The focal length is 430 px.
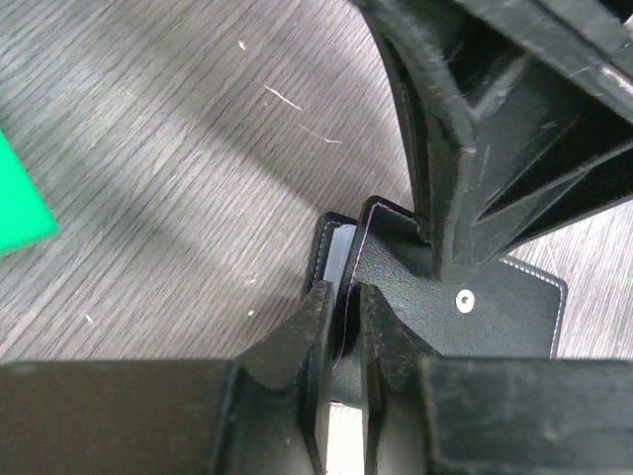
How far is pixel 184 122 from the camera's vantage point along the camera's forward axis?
15.7 centimetres

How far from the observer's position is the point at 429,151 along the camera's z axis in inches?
4.03

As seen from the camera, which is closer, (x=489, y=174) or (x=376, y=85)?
(x=489, y=174)

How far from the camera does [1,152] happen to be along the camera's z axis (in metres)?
0.09

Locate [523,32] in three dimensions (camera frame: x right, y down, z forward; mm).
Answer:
(30, -29, 59)

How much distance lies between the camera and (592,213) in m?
0.11

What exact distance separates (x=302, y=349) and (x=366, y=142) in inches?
4.76

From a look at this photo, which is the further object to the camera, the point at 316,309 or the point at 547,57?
the point at 316,309

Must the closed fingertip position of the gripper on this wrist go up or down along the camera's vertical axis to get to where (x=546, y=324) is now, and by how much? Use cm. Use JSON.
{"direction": "down", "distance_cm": 2.1}

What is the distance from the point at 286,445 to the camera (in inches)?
2.18

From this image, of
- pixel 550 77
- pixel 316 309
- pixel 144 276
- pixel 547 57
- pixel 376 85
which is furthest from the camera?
pixel 376 85

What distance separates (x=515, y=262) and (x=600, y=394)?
167 mm

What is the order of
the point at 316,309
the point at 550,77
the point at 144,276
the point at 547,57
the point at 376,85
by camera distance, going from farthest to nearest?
the point at 376,85 → the point at 144,276 → the point at 316,309 → the point at 550,77 → the point at 547,57

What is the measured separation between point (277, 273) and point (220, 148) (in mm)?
51

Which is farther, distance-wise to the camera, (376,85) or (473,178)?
(376,85)

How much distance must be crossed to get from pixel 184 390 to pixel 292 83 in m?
0.16

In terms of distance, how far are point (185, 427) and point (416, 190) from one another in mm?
120

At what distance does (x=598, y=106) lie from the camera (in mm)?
93

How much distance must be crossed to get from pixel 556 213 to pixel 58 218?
0.15 meters

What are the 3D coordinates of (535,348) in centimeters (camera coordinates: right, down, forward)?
(10.0, 5.1, 18.6)

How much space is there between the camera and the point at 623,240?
25.0cm

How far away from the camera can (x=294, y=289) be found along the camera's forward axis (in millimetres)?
166

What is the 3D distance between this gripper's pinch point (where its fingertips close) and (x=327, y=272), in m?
0.02

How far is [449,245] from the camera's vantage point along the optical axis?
12.4 centimetres

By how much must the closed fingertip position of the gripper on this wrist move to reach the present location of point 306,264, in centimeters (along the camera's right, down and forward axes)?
(-1.4, -0.8, 2.0)

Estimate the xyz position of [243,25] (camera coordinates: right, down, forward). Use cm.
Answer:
(-2.8, -8.3, 17.0)

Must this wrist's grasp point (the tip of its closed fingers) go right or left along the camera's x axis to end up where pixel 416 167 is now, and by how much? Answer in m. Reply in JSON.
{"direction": "right", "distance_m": 0.021}
